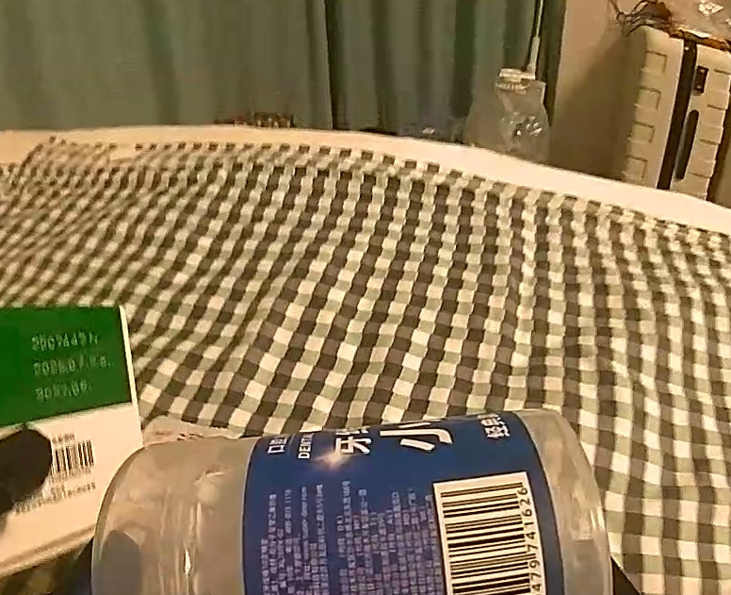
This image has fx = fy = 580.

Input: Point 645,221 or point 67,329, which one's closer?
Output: point 67,329
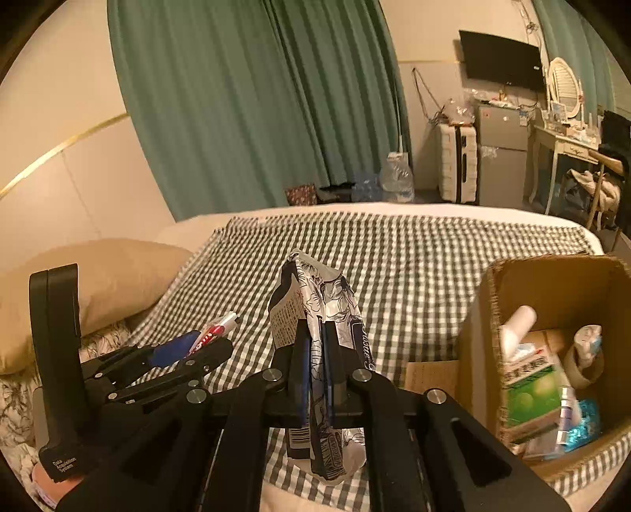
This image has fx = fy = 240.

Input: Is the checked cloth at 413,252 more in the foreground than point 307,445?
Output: No
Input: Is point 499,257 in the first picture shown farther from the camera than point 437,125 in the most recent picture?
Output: No
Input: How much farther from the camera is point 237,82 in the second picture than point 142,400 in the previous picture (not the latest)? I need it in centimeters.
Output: 85.5
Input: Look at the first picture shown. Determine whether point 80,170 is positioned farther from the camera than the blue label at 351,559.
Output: Yes
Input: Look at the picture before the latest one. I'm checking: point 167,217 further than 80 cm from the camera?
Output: No
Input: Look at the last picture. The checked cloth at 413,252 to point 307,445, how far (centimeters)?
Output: 43.0
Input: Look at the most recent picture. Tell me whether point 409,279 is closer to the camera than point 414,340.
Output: No
